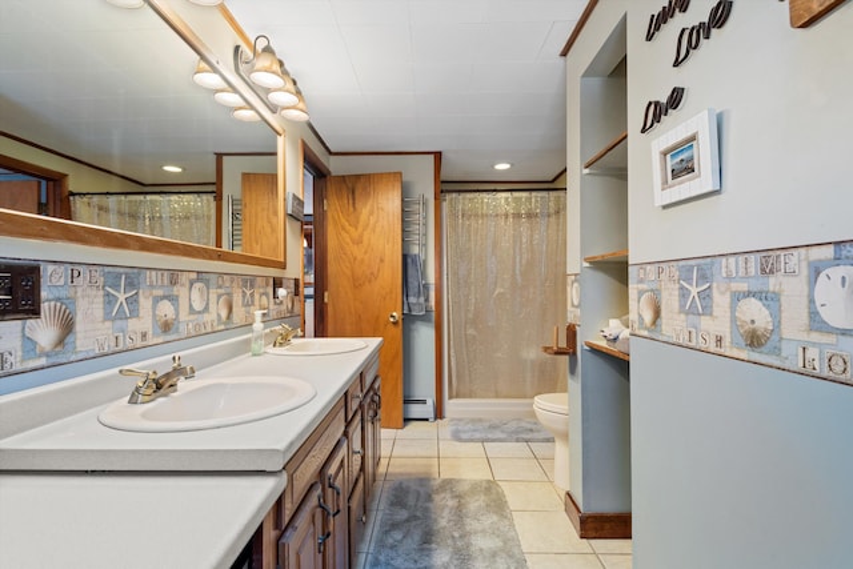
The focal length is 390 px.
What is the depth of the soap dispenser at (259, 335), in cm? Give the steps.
Edge pixels: (258, 309), (257, 355)
True size ~ 19.2 cm
Apparent size = sqrt((258 - 257)**2 + (355 - 309)**2) = 46 px
Depth = focal length * true size / apparent size = 390 * 19.2 / 46 = 162.8 cm
